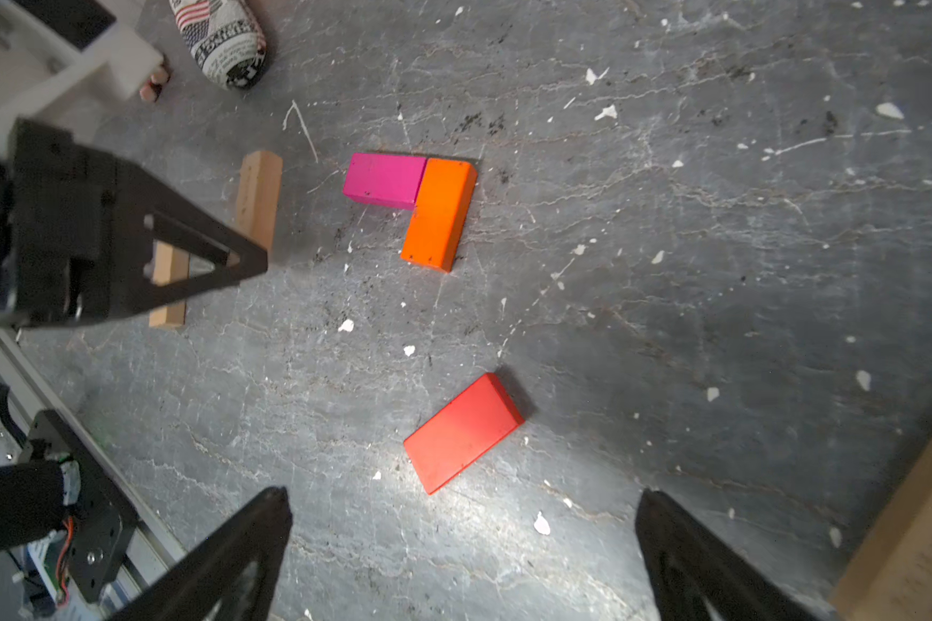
Relative to the gripper, the orange block at pixel [450, 176] is on the left.
To reach the magenta brick, the hand has to go left.
The fingertips would come level with the orange block at pixel [450, 176] after a forward move of 6.2 inches.
The tool-frame vertical offset from the gripper line to the magenta brick comes out to 1.9 inches up.
The axial distance from the jaws to the magenta brick is 6.9 inches.
